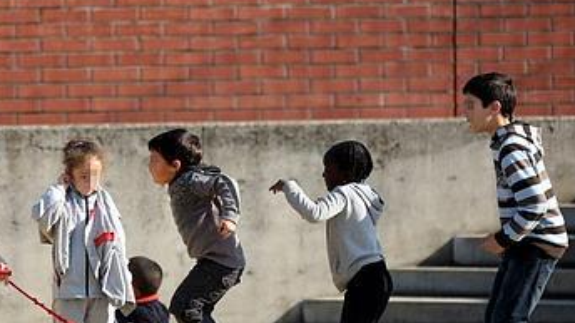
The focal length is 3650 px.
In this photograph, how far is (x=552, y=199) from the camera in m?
18.0

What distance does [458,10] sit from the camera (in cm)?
3030

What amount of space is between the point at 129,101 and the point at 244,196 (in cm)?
164

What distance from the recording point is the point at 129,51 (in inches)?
1152

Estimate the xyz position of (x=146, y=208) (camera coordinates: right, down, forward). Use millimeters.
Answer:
(-1077, 357, 27809)

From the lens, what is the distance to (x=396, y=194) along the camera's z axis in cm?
2890

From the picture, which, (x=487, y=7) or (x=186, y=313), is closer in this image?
(x=186, y=313)

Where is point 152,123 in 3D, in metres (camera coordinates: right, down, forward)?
(-1.08, -0.31, 29.32)

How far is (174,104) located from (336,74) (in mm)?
1448

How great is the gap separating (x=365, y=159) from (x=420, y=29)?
11.9 m

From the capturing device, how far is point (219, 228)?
65.1 ft

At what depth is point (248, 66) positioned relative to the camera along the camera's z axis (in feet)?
97.3

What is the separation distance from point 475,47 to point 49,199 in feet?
39.2

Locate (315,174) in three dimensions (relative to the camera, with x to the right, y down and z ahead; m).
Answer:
(0.21, 0.10, 28.37)

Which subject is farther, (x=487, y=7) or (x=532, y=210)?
(x=487, y=7)

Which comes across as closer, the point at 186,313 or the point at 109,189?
the point at 186,313

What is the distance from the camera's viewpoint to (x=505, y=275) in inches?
709

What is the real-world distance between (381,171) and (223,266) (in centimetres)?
862

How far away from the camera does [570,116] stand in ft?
100

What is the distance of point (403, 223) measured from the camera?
28.9 m

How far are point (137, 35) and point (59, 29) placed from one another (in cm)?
68
